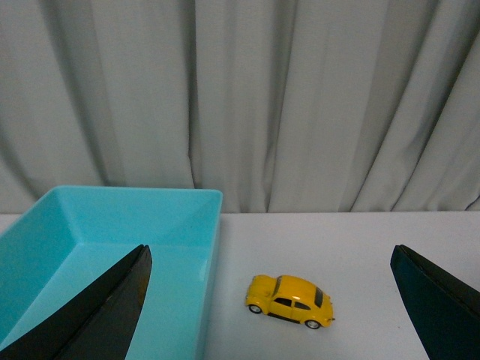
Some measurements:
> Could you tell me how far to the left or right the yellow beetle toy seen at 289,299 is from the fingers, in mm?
right by 49
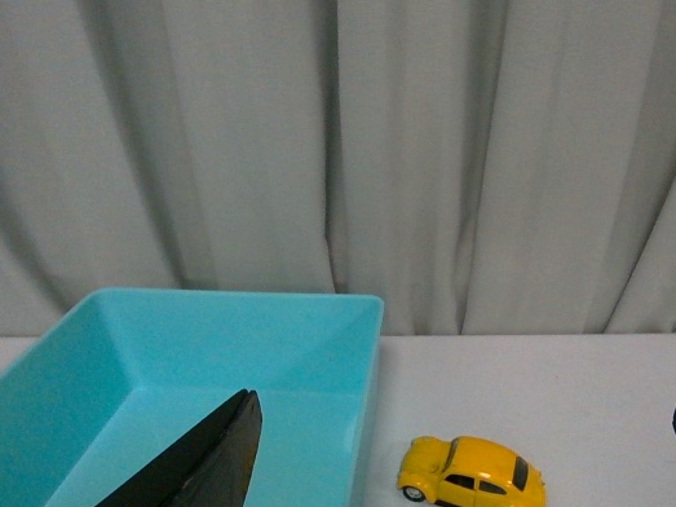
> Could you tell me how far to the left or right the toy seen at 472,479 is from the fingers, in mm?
right by 31
